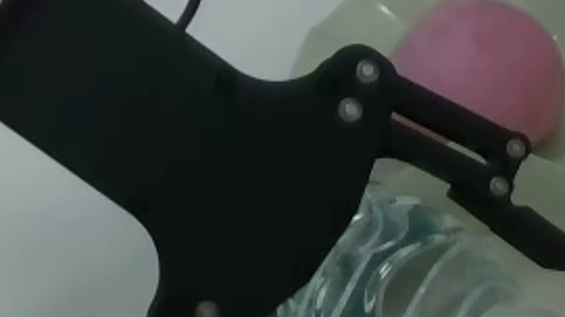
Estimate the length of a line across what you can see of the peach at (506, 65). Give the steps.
Actual size ≈ 5.6 cm
Opposite edges: (419, 20), (564, 95)
Size in the image = √((564 - 419)² + (95 - 20)²) = 163 px
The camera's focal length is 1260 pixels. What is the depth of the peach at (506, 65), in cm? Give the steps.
Depth = focal length × actual size / size in the image = 1260 × 5.6 / 163 = 43.3 cm
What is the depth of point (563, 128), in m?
0.48
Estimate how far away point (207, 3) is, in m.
0.73
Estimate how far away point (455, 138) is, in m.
0.30
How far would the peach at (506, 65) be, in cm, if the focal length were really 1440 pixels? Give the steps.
Depth = focal length × actual size / size in the image = 1440 × 5.6 / 163 = 49.5 cm
